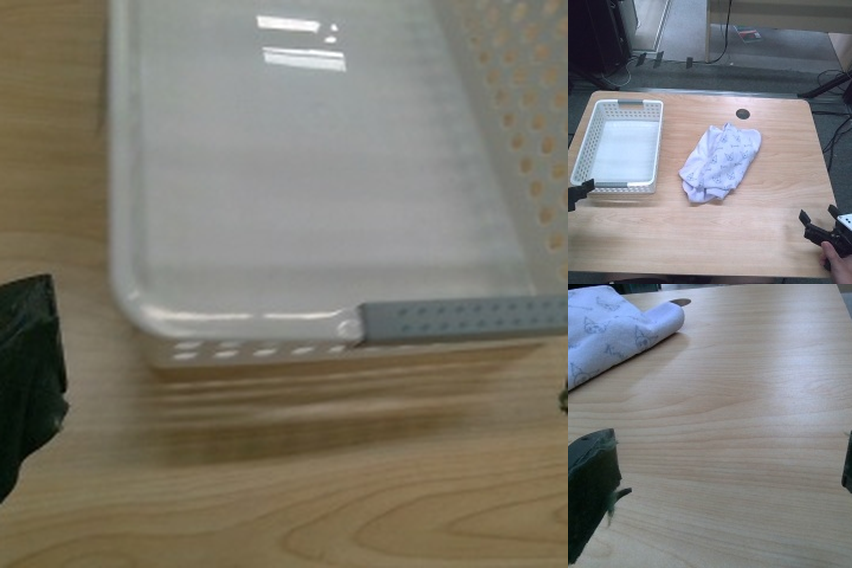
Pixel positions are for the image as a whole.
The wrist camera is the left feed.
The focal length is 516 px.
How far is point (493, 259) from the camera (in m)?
0.259
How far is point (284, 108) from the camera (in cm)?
27.4
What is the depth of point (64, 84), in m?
0.253
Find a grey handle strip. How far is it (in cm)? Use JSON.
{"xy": [472, 320], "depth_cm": 14.4}
